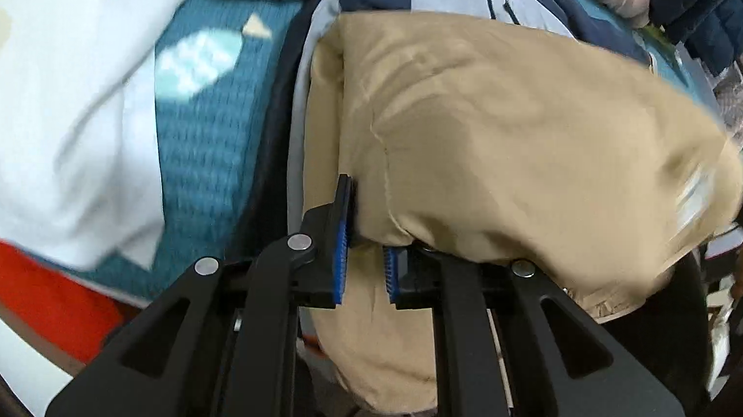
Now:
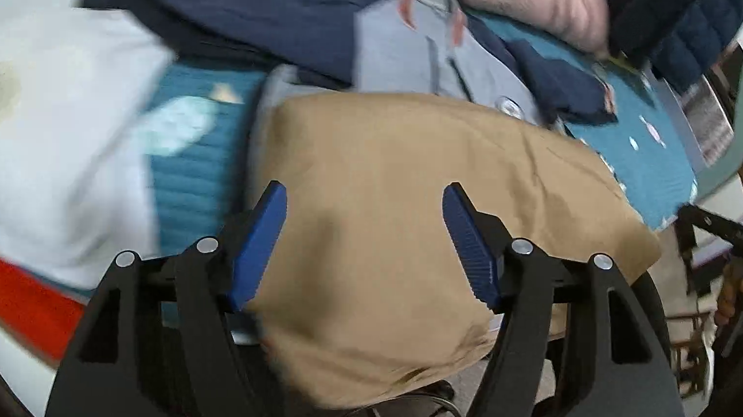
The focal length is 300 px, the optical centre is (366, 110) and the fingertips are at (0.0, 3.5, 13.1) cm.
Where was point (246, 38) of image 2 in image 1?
out of view
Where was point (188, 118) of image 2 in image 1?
[210, 54]
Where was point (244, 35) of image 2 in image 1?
out of view
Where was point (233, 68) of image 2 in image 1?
out of view
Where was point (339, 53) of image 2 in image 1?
out of view
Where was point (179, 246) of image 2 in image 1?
[194, 212]
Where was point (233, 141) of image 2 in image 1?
[264, 79]
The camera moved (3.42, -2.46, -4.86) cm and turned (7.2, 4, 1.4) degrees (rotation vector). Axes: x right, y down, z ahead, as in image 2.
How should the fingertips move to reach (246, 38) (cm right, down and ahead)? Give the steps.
In image 1: out of view, so can't triangulate
Estimated depth ≈ 31.5 cm
Right of the camera ≈ -13.6 cm
Down from the camera ≈ -8.3 cm
From the fingertips = (right, down, depth) − fingertips = (-13.6, -8.3, 31.5) − (0.0, 3.5, 13.1) = (-13.6, -11.8, 18.4) cm
Between the fingers? no
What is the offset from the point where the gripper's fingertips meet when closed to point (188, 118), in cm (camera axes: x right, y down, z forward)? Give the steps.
In image 1: (210, 54)
Lens distortion: too large to triangulate
Estimated depth ≈ 27.9 cm
Right of the camera ≈ -18.9 cm
Down from the camera ≈ 0.8 cm
From the fingertips = (right, down, depth) − fingertips = (-18.9, 0.8, 27.9) − (0.0, 3.5, 13.1) = (-18.9, -2.7, 14.8) cm
Between the fingers? no
